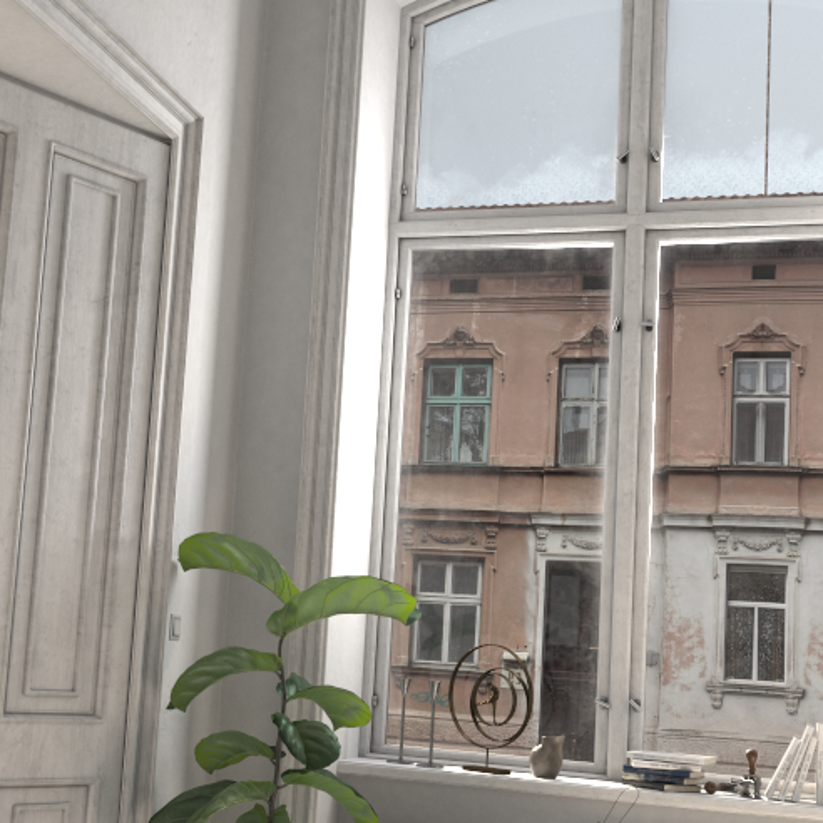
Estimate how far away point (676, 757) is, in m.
4.763
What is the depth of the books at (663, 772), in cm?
476.7
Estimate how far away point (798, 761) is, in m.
4.599
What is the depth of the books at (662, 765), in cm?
475.8
